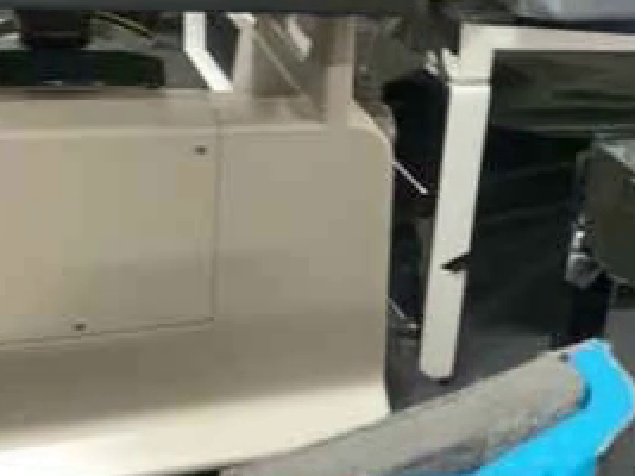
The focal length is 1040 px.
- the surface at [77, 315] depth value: 14.1 inches
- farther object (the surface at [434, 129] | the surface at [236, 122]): The surface at [434, 129]
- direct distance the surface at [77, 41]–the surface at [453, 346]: 7.4 inches
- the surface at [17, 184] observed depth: 13.3 inches
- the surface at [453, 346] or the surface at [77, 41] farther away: The surface at [453, 346]
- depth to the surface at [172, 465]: 14.8 inches
